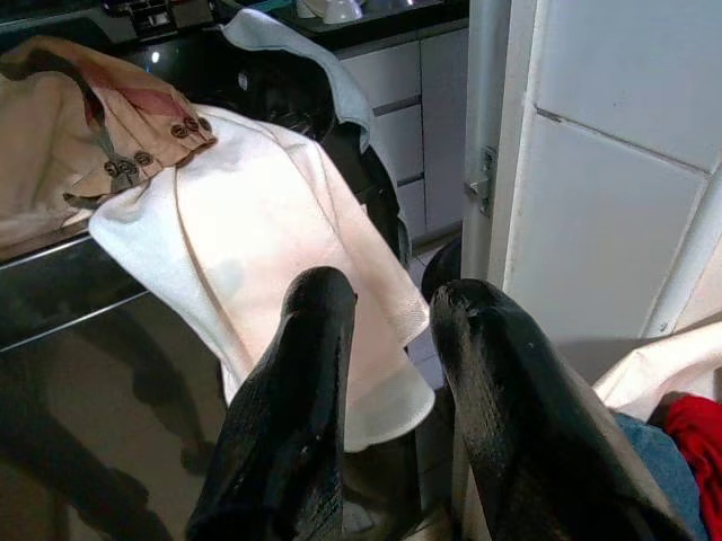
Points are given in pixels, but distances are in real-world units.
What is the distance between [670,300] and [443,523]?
741 millimetres

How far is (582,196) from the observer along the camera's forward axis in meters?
0.294

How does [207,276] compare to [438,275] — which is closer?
[207,276]

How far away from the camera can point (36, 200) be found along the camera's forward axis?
333 millimetres

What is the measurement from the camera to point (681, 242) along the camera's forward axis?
24.2cm

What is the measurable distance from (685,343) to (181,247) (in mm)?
345

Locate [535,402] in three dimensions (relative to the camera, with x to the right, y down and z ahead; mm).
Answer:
(24, 19, 62)

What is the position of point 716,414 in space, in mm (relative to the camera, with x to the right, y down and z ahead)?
(266, 115, 339)

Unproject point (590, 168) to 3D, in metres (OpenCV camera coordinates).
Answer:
(0.142, -0.058, 0.280)

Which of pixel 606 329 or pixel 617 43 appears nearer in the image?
pixel 617 43

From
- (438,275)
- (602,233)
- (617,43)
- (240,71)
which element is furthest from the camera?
(438,275)

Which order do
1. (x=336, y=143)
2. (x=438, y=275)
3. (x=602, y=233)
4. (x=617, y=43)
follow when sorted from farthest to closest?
(x=438, y=275) > (x=336, y=143) > (x=602, y=233) > (x=617, y=43)

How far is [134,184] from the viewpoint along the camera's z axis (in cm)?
31.2

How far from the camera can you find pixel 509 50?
11.76 inches

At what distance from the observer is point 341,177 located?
0.382 m

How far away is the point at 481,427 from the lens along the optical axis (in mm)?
72

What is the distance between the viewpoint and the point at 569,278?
334 mm

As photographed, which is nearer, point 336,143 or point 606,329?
point 606,329

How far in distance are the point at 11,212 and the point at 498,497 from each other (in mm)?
384

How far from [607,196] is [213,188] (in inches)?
10.26

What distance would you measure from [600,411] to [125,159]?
328mm

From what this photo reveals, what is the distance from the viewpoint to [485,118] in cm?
34.9

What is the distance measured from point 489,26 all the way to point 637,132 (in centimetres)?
12.7
